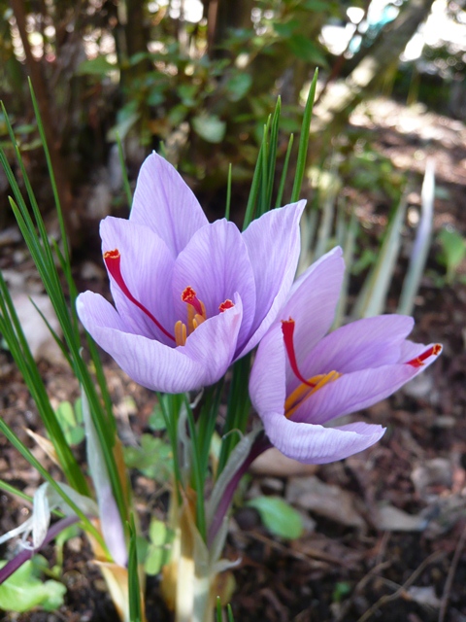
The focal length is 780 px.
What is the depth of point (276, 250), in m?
0.19
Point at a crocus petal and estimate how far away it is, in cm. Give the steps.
Location: (160, 356)
Edge pixels: (84, 327), (230, 360)
Span in pixels = sqrt((230 - 84)^2 + (360 - 327)^2) = 150 px
Physical span ≈ 3.4 cm
Distance = focal length * physical span / span in pixels = 780 * 3.4 / 150 = 17.7 cm
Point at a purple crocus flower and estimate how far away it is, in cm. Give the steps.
Location: (187, 284)
Edge pixels: (117, 362), (300, 202)
Span in pixels = sqrt((300 - 117)^2 + (362 - 202)^2) = 243 px
Physical span ≈ 6.0 cm
Distance = focal length * physical span / span in pixels = 780 * 6.0 / 243 = 19.3 cm
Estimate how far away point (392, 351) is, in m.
0.21
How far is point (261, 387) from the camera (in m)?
0.19
